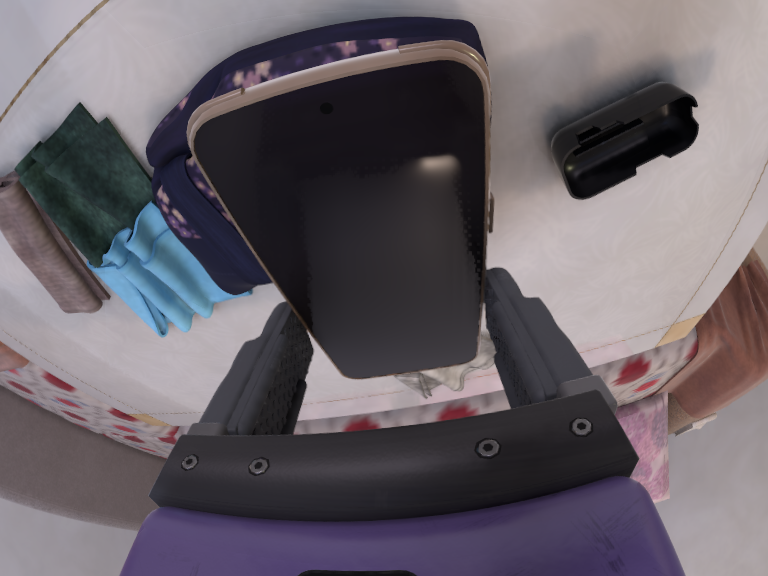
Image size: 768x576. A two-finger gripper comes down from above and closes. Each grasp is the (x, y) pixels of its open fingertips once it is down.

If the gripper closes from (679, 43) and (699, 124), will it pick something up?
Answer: No

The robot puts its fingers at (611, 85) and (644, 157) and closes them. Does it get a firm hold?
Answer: Yes

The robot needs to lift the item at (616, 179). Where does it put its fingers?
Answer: [[652, 116], [699, 88]]

